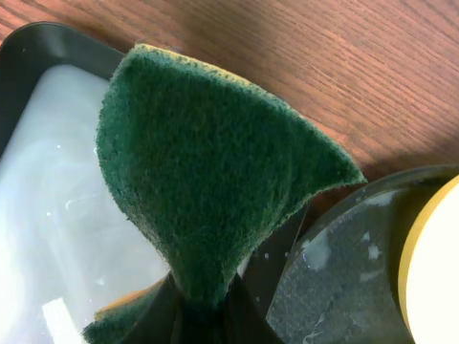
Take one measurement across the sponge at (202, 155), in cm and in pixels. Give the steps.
True size ≈ 5.9 cm
Endpoints: (120, 62), (271, 233)
Apparent size = sqrt((271 - 120)^2 + (233 - 62)^2) = 228 px
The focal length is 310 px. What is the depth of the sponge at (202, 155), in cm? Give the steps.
Distance = focal length * true size / apparent size = 310 * 5.9 / 228 = 8.0 cm
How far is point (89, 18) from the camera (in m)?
0.202
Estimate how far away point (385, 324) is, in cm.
23.4
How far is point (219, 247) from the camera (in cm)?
7.7
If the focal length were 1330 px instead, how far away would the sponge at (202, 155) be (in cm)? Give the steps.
Distance = focal length * true size / apparent size = 1330 * 5.9 / 228 = 34.4 cm
